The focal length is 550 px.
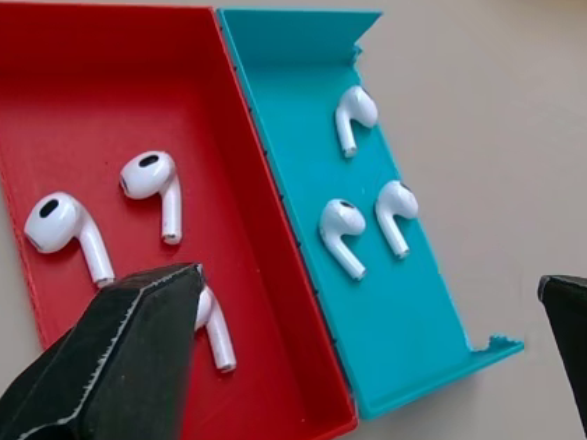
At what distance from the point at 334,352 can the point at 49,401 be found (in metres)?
0.105

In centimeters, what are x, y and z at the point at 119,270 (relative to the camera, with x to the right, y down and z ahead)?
(-5.2, 1.5, 17.0)

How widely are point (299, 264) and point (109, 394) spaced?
0.103 meters

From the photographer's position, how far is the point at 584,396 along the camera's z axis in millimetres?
85

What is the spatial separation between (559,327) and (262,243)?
0.105m

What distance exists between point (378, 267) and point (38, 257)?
112 millimetres

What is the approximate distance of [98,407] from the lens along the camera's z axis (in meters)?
0.061

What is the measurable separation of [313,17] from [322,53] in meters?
0.021

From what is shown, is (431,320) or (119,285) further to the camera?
(431,320)

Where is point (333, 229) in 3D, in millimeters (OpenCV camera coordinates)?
(15, 4, 199)

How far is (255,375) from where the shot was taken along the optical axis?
0.170m

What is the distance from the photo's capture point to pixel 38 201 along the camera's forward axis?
170 mm

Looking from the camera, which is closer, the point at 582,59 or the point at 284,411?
the point at 284,411

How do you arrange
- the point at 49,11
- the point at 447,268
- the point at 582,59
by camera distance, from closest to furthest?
the point at 49,11
the point at 447,268
the point at 582,59

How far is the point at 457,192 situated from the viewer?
0.784 ft

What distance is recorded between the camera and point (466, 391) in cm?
19.7

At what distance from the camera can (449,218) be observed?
0.231 meters

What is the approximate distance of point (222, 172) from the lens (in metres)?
0.194

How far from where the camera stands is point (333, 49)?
0.231m

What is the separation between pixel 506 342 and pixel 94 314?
154 millimetres

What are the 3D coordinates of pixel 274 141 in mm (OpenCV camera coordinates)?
(-7, -29, 213)

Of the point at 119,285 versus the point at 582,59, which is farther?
the point at 582,59

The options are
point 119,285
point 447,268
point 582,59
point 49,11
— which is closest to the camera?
point 119,285
